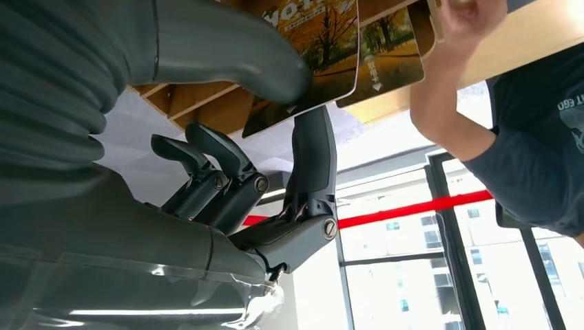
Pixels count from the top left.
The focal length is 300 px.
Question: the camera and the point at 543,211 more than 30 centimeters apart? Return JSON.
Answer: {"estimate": true}

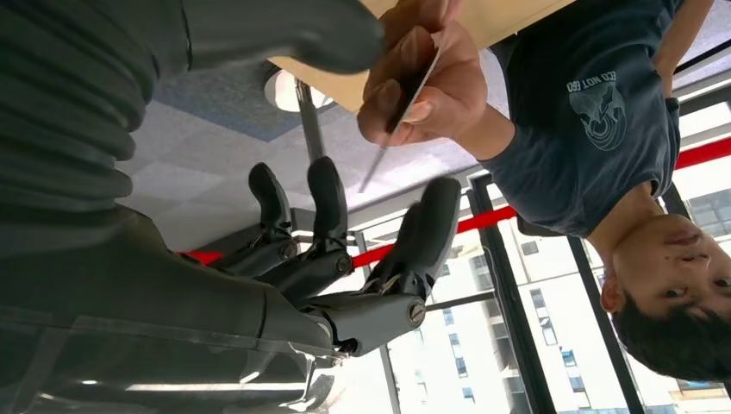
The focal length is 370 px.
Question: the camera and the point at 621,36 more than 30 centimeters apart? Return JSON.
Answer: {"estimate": true}

